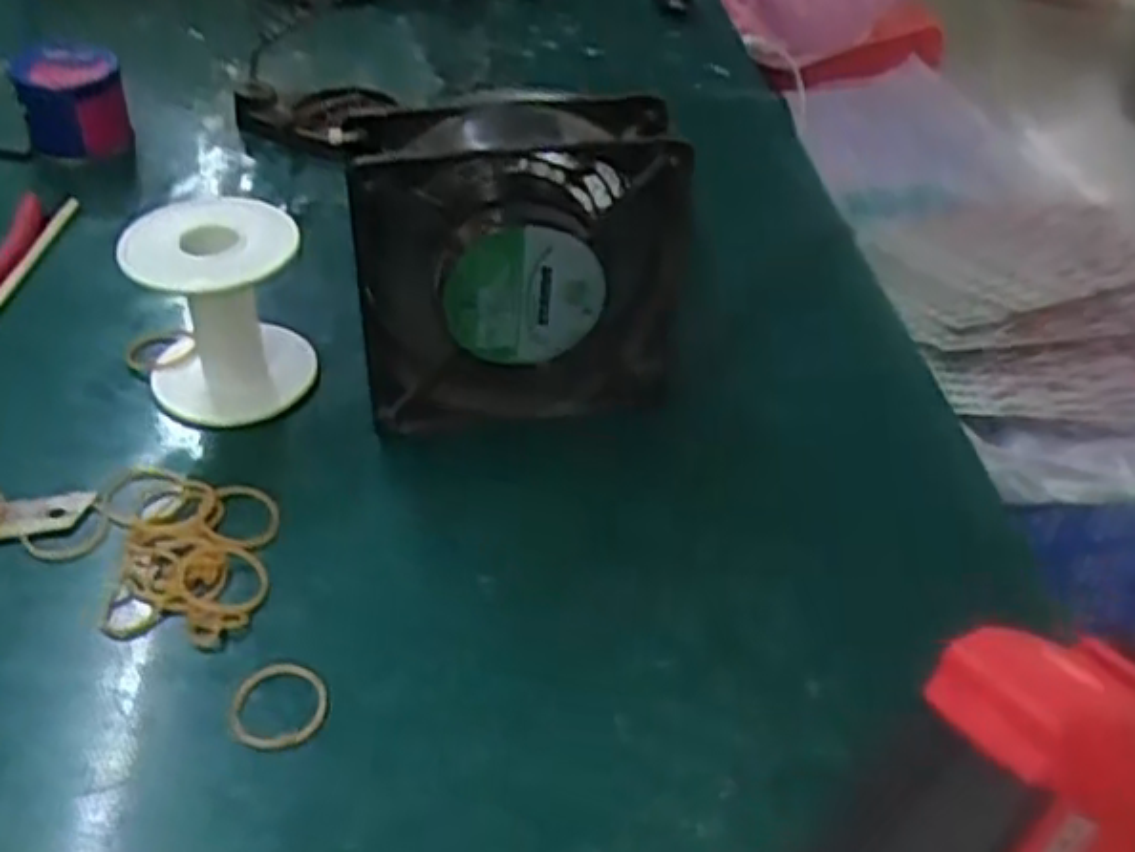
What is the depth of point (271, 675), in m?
0.36
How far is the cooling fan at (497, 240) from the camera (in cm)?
44.1
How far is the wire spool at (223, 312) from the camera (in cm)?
46.4
